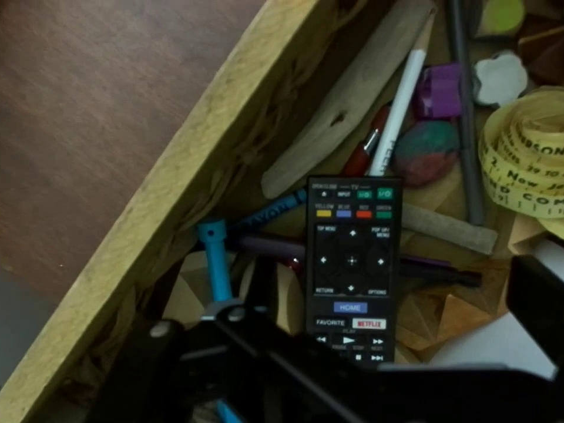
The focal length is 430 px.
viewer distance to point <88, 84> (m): 0.242
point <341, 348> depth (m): 0.219
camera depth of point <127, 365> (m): 0.098
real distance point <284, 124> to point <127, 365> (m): 0.161
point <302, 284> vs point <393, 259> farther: point <302, 284>
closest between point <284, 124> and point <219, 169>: point <219, 169>
